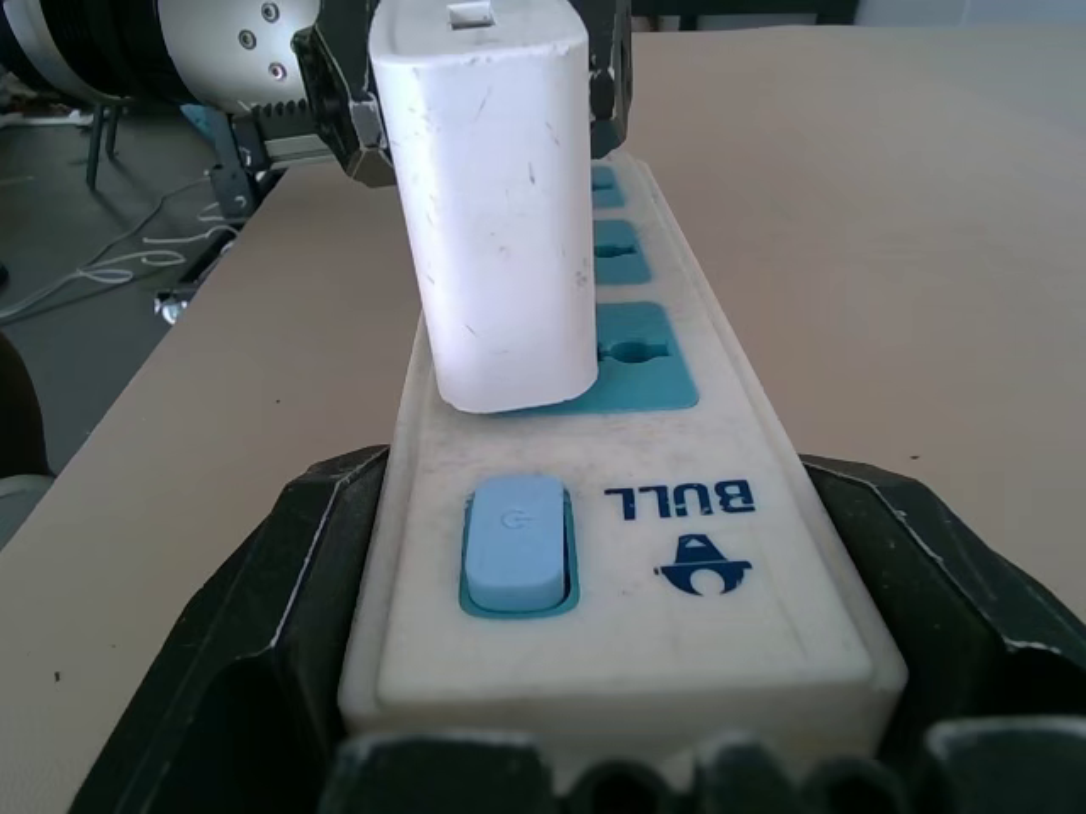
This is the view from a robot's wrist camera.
Width-wise, the switch comes in at 1.1 centimetres.
The switch lies at roughly 7.2 centimetres from the camera.
